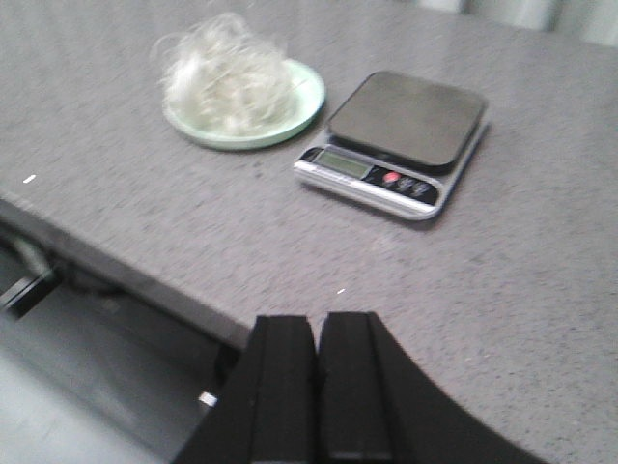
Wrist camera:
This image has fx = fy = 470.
Point column 413, row 140 vs point column 553, row 273: is the first one nearer the camera?
No

How much distance separates the camera from point column 445, row 340, in inches? A rough figure will do.
About 14 inches

How far is point column 601, row 157 from where the picture was taken, in inches? A rough figure will do.
About 20 inches

I need to know: is point column 383, row 213 nearer the camera than point column 460, row 445 is?
No

Quick one: depth of point column 384, row 450, in inches? A rough figure will do.
About 3 inches

